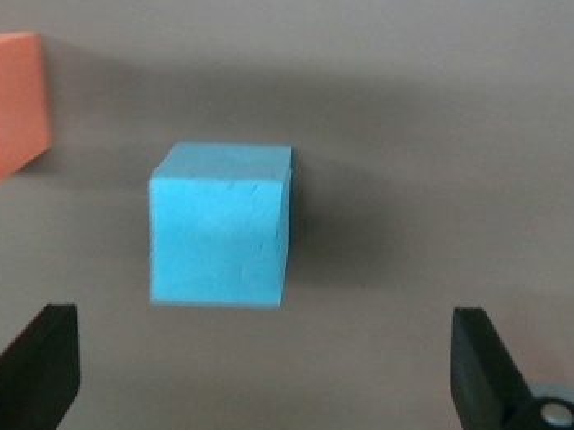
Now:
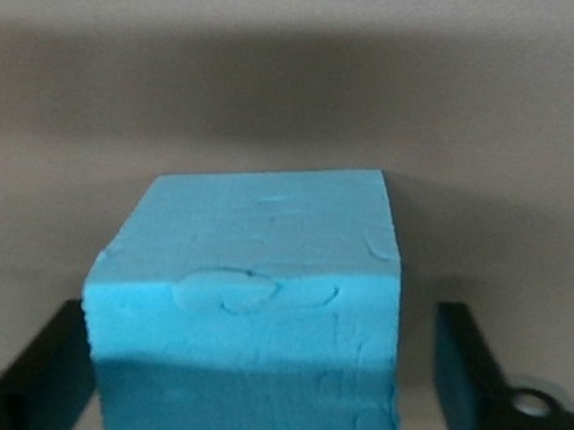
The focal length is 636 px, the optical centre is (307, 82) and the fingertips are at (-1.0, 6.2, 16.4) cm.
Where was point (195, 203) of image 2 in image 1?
[197, 154]
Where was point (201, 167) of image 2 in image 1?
[201, 138]
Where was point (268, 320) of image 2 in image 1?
[226, 199]
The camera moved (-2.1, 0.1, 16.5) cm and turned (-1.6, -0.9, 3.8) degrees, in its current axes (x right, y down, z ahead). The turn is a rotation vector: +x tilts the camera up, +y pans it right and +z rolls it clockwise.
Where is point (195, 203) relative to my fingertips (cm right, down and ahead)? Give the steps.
In image 1: (197, 154)
Lens distortion: small
With the camera's turn undone = (197, 154) rotated by (1.6, 0.9, -3.8) degrees = (212, 143)
Disparity in y = 143 - 203 = -60 px
Pixels from centre = 143 - 82 = 61 px
Depth = (focal length * move down - pixels from centre * move ahead) / disparity = (636 * 0.1 - 61 * 16.5) / (-60) = (63.6 - 1006.5) / (-60) = -942.9 / (-60) = 15.7 cm
Right of the camera = (x - centre x) * depth / focal length = (195 - 307) * 15.7 / 636 = -2.8 cm
Down from the camera = (y - centre y) * depth / focal length = (203 - 82) * 15.7 / 636 = 3.0 cm
Offset = (right, down, depth) - fingertips = (-2.8, 3.0, 15.7) - (-1.0, 6.2, 16.4) = (-1.8, -3.2, -0.7) cm
Would closing now pinch that exact spot? no
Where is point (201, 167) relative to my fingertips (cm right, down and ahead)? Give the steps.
In image 1: (201, 138)
Lens distortion: small
With the camera's turn undone = (201, 138) rotated by (1.6, 0.9, -3.8) degrees = (215, 127)
Disparity in y = 127 - 167 = -40 px
Pixels from centre = 127 - 82 = 45 px
Depth = (focal length * move down - pixels from centre * move ahead) / disparity = (636 * 0.1 - 45 * 16.5) / (-40) = (63.6 - 742.5) / (-40) = -678.9 / (-40) = 17.0 cm
Right of the camera = (x - centre x) * depth / focal length = (201 - 307) * 17.0 / 636 = -2.8 cm
Down from the camera = (y - centre y) * depth / focal length = (167 - 82) * 17.0 / 636 = 2.3 cm
Offset = (right, down, depth) - fingertips = (-2.8, 2.3, 17.0) - (-1.0, 6.2, 16.4) = (-1.8, -3.9, 0.6) cm
Would closing now pinch that exact spot? no
